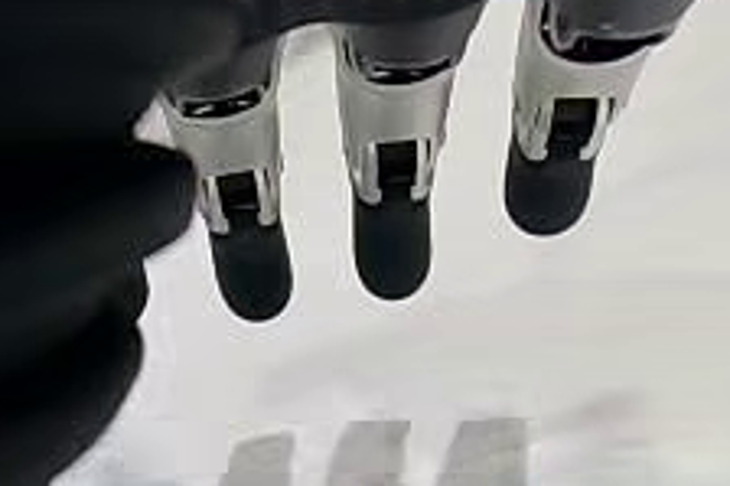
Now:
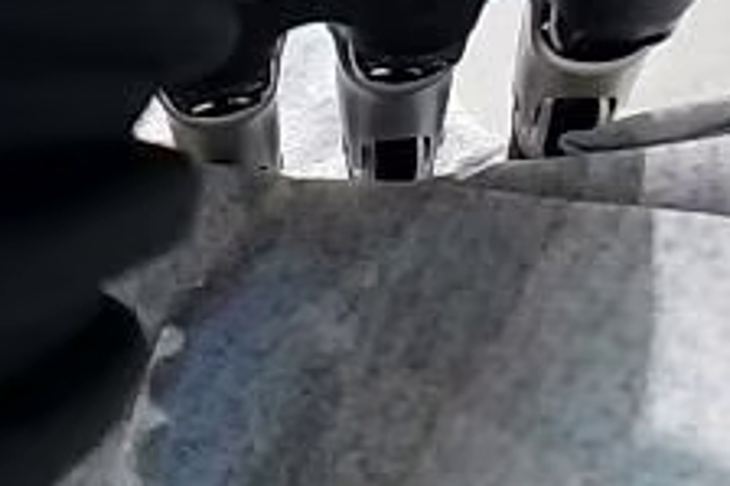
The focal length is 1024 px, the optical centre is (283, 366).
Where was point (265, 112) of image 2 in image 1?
on the gripper
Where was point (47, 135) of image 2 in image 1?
on the gripper
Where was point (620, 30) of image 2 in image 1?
on the gripper
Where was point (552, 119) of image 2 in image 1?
on the gripper
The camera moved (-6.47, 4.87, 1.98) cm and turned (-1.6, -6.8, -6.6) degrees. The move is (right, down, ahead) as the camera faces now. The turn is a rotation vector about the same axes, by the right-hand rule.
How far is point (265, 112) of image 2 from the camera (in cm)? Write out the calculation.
Match in image 1: it moves with the camera, so can't triangulate
Estimated depth ≈ 12.8 cm
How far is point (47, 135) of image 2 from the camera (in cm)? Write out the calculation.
Match in image 1: it moves with the camera, so can't triangulate
Estimated depth ≈ 5.9 cm
